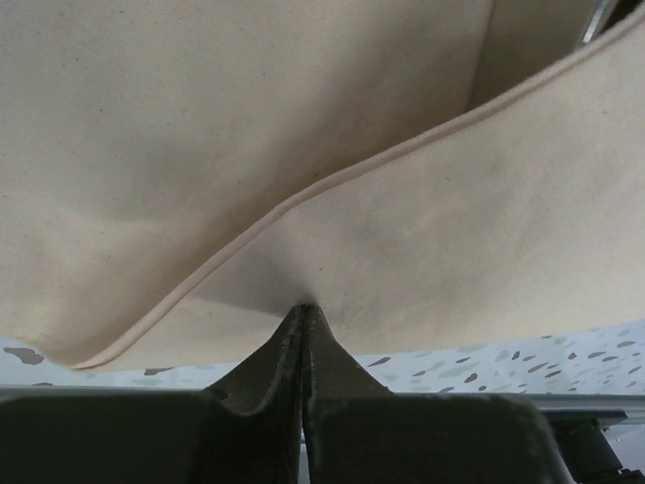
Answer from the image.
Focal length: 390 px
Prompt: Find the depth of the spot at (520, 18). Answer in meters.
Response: 0.098 m

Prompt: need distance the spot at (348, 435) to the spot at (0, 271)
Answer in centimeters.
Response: 16.7 cm

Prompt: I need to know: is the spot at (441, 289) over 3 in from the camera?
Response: yes

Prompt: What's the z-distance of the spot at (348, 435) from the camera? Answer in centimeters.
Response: 3.2 cm

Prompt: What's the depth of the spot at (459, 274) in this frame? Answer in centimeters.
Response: 12.5 cm

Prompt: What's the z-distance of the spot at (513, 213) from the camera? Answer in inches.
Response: 4.1 in

